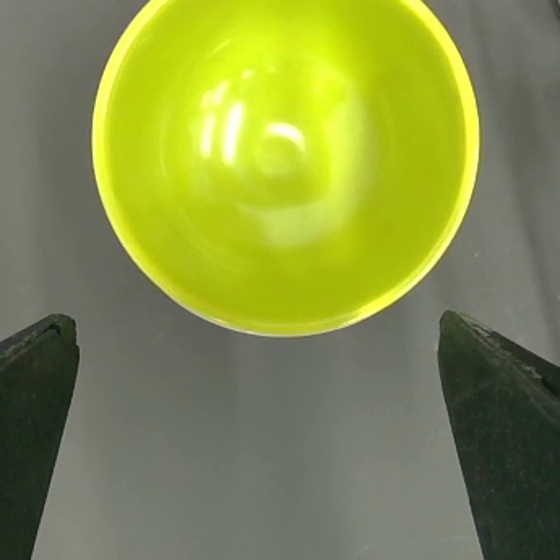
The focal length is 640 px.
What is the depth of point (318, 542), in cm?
25.4
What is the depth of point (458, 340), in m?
0.134
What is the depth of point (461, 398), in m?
0.131
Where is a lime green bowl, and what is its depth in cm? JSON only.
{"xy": [286, 132], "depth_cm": 22.8}
